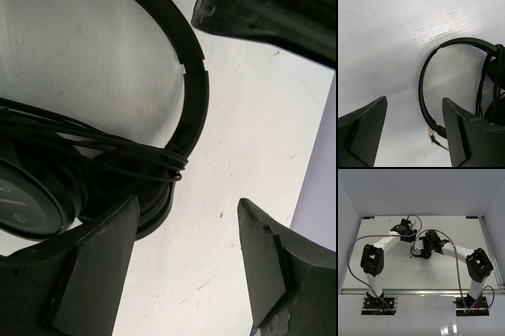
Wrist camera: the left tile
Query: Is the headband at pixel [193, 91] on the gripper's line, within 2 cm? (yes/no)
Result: yes
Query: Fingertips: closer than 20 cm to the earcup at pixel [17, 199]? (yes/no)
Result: yes
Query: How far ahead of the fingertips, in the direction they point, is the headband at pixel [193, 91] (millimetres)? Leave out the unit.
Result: 115
